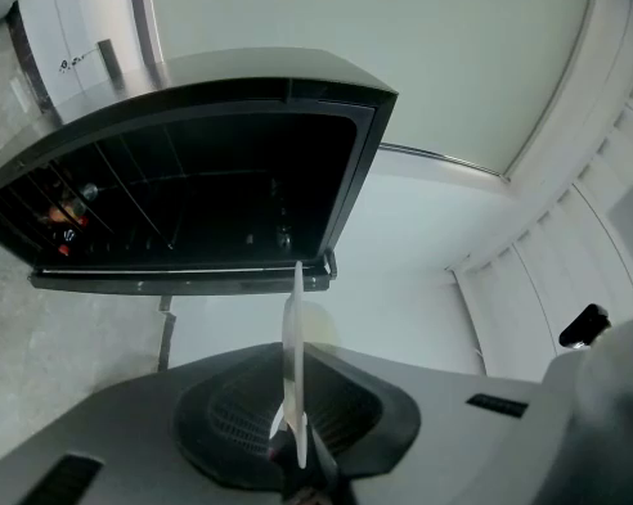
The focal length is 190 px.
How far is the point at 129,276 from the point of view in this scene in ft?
1.051

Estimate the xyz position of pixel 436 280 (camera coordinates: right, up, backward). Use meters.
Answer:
(1.162, -0.274, -1.736)

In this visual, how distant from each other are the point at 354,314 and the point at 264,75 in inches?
58.87

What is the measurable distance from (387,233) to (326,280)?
32.77 inches

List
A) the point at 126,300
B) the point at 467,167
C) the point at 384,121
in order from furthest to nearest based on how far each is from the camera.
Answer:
the point at 467,167 → the point at 126,300 → the point at 384,121

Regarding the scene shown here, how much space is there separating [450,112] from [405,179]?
0.453 meters

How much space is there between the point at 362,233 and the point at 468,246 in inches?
42.58

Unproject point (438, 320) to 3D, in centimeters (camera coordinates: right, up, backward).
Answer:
(106.3, -59.2, -152.4)

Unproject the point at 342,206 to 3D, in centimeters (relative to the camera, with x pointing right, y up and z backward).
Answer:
(3.8, 6.5, -26.9)

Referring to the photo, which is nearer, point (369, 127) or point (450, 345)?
point (369, 127)

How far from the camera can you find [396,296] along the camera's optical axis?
158.3 centimetres

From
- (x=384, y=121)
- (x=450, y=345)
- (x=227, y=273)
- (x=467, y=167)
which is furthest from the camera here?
(x=450, y=345)

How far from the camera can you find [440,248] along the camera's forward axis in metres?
1.398

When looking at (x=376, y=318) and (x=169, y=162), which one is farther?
(x=376, y=318)

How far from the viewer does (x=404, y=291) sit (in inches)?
63.77

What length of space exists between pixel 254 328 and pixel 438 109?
1683mm

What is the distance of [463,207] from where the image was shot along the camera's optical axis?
1000mm

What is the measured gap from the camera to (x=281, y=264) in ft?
1.299

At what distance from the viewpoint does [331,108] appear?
0.151 m

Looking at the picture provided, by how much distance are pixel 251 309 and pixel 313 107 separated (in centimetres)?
140.8

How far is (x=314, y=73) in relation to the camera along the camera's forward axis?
5.36 inches

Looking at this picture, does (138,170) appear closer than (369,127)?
No

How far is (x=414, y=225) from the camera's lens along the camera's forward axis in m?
1.090
